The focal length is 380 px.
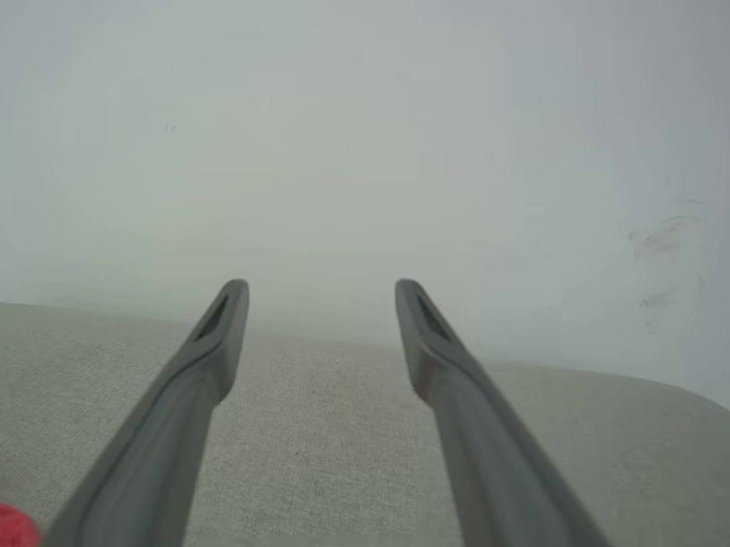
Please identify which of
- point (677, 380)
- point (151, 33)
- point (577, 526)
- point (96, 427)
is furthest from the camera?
point (677, 380)

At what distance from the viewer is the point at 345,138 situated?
0.544 meters

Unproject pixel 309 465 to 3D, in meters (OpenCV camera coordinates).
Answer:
(-0.043, 0.145, 0.277)

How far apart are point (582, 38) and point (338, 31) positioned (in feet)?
1.003

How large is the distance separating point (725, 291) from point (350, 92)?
1.963ft

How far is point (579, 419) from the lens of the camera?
1.192 feet

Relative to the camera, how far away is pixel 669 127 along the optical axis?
500 millimetres

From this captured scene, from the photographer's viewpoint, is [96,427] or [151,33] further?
[151,33]

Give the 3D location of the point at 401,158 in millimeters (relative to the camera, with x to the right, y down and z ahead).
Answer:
(52, -168, 546)

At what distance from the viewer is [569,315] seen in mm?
604

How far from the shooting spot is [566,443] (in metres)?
0.329

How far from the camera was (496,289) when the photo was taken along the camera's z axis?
0.603m

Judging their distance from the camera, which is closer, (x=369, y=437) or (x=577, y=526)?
(x=577, y=526)

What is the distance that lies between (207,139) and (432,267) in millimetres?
414

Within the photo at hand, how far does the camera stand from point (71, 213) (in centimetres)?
64.6

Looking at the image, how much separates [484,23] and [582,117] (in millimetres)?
175

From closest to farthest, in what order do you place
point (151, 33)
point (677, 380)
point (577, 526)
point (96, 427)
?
point (577, 526) < point (96, 427) < point (151, 33) < point (677, 380)

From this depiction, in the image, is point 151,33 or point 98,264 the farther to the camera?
point 98,264

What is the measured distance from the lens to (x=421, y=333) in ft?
0.288

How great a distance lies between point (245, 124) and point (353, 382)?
419 millimetres

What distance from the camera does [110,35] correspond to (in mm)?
523

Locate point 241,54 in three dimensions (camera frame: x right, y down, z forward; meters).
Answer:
(-0.181, -0.324, 0.518)

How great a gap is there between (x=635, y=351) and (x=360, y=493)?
54.4cm
